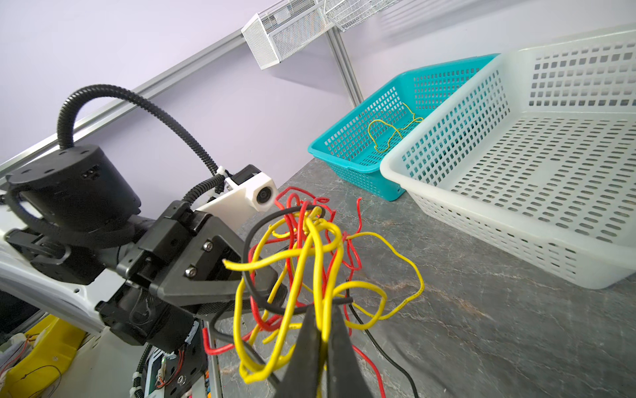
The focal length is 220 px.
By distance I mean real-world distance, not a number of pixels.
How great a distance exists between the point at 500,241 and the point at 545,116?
287 mm

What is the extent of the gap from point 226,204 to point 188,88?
0.516 m

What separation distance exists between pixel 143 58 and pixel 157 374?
0.633 m

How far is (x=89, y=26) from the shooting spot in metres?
0.484

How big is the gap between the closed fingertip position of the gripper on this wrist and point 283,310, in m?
0.044

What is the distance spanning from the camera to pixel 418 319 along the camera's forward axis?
0.858 ft

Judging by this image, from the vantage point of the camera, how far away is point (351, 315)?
30.2cm

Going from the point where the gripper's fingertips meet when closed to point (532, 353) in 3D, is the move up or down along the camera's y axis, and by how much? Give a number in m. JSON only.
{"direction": "down", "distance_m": 0.086}

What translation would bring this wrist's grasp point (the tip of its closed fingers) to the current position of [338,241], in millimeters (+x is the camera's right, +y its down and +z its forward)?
(9, -29, 7)

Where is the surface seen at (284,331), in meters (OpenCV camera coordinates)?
(-0.013, 0.046, 0.079)

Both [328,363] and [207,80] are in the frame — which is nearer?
[328,363]

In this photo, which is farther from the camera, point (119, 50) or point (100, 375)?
point (119, 50)

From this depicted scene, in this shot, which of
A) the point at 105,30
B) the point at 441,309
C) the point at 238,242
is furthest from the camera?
the point at 105,30

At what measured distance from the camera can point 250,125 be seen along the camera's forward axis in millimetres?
684

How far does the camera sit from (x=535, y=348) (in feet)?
0.660

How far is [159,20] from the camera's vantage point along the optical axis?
537mm

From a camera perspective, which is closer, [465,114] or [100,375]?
[465,114]

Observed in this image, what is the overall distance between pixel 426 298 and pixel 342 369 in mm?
256

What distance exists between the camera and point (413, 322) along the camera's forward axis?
262mm

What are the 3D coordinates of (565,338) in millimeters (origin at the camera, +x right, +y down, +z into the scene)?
(215, 122, 197)

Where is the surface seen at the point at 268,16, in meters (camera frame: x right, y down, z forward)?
(-0.130, -0.399, 0.545)

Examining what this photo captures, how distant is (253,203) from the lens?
0.784ft

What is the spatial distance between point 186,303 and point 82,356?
0.685 meters

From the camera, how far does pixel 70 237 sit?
0.605ft

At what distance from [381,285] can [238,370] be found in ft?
0.783

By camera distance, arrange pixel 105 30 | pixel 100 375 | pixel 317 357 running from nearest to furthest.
pixel 317 357, pixel 100 375, pixel 105 30

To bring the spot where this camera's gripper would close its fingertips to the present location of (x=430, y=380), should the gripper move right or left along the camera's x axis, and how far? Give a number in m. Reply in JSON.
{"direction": "right", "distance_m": 0.108}
